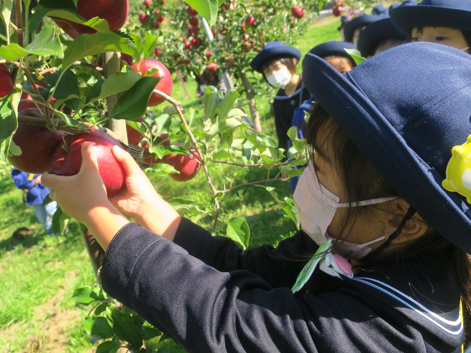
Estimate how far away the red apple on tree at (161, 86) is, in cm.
110.6
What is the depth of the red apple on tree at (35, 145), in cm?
84.6
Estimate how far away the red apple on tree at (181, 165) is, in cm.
136.5
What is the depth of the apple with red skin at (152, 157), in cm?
122.3
